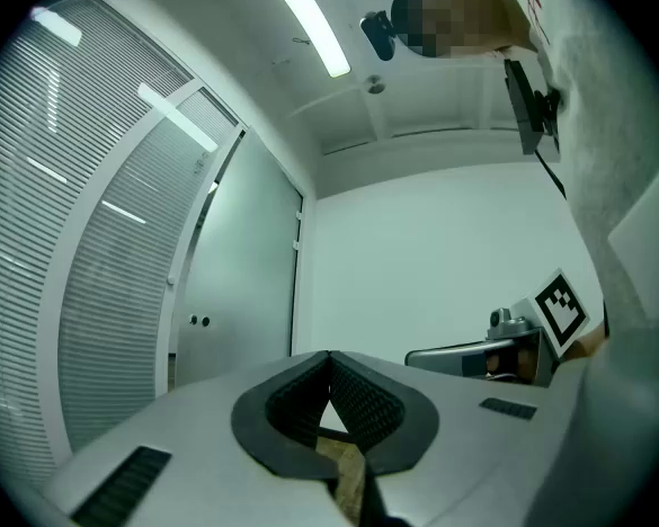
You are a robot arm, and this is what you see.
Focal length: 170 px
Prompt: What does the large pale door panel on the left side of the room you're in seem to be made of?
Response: Frosted glass

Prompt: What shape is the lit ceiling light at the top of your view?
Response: A long, narrow strip

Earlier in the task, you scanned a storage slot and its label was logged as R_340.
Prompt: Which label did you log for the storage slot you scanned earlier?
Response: R_340

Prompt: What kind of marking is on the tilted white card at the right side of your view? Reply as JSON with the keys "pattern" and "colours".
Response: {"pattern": "blocky square marker, like a fiducial tag", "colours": ["black", "white"]}

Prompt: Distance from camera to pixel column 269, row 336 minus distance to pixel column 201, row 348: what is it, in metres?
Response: ~0.42 m

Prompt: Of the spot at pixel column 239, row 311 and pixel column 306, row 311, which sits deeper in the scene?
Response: pixel column 306, row 311

